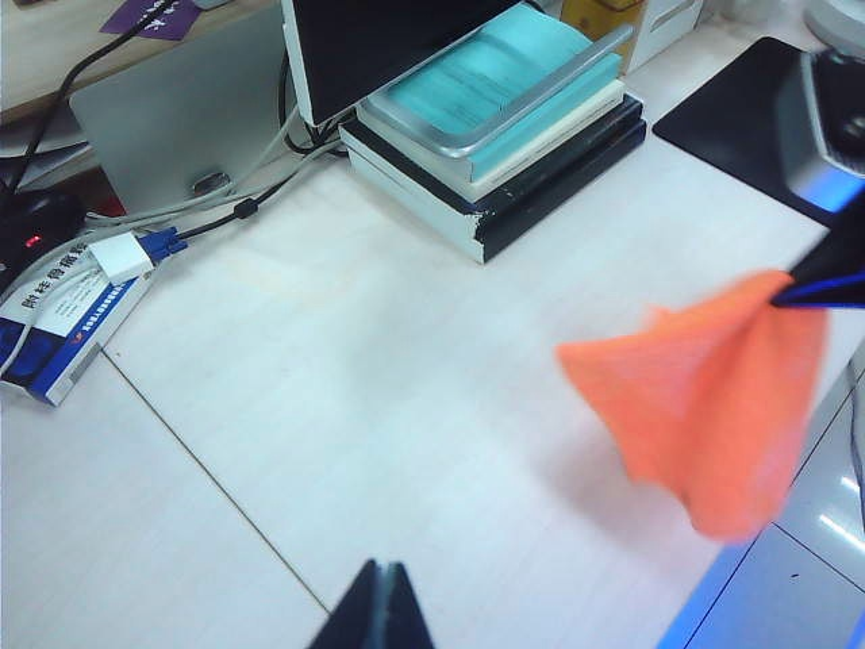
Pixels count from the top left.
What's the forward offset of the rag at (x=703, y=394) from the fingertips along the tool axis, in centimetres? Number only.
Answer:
24.9
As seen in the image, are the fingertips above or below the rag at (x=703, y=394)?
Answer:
Below
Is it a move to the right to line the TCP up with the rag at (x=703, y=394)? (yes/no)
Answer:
Yes
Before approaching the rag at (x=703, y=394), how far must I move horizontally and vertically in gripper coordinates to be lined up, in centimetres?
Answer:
right 16.7 / down 14.1
